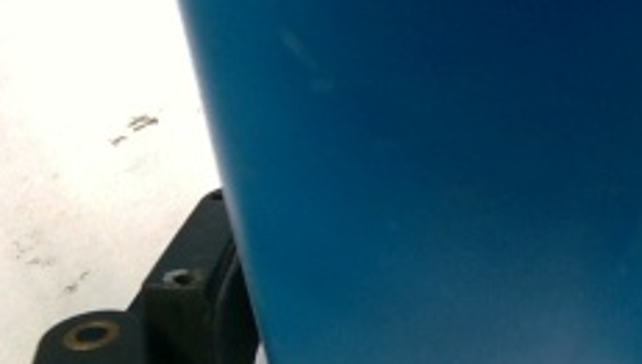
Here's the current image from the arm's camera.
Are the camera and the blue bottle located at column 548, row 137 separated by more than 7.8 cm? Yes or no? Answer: No
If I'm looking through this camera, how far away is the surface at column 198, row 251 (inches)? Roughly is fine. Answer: It's roughly 3 in from the lens.
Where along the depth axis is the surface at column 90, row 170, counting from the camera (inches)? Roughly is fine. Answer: Its depth is about 7 in.
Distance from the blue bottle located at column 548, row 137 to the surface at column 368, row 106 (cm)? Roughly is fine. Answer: Best guess: 1 cm.
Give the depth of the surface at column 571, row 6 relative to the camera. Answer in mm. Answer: 32 mm from the camera.
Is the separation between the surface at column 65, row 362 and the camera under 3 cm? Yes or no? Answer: No
